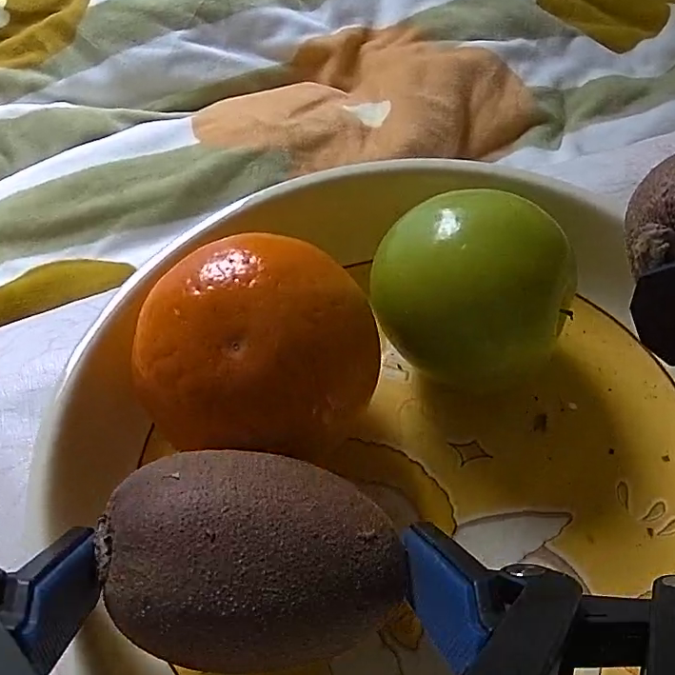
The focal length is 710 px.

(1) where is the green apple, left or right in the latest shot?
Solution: Right
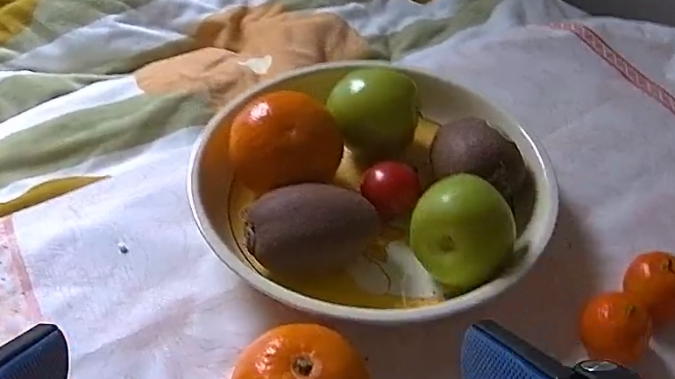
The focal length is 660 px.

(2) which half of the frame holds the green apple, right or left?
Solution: Right
